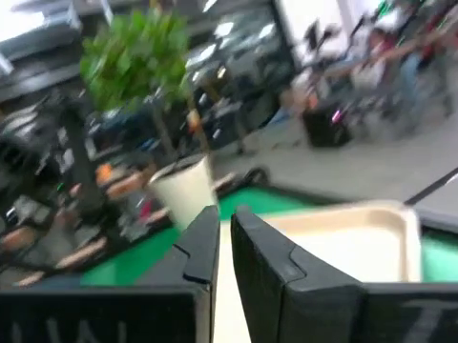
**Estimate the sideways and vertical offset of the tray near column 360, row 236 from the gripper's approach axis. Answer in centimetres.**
Right: 20.8cm and down: 18.2cm.

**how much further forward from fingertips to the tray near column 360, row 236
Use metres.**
About 0.273m.

